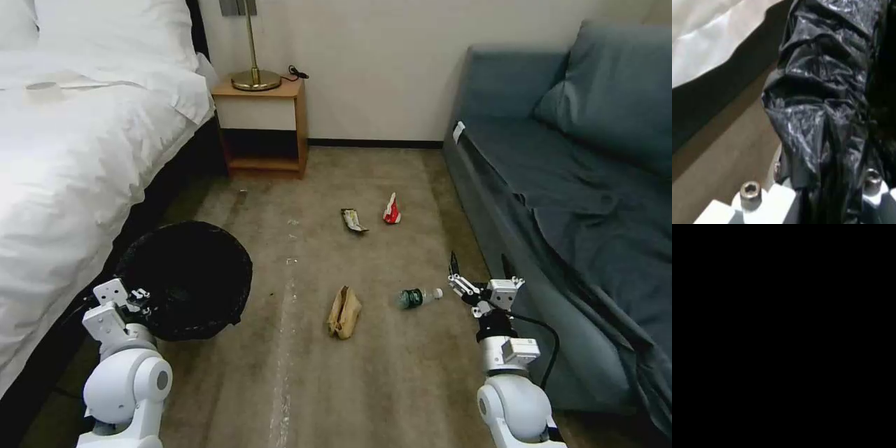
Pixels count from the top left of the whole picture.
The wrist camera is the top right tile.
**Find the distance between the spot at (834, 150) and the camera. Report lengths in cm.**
9.4 cm, roughly.

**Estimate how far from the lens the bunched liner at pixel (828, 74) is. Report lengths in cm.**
I'd say 10.7 cm.

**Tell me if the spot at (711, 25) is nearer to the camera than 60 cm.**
Yes.

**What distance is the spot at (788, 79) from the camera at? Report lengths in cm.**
10.7 cm.

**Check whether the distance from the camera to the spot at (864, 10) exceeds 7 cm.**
Yes.

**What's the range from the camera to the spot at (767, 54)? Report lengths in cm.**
About 49.0 cm.

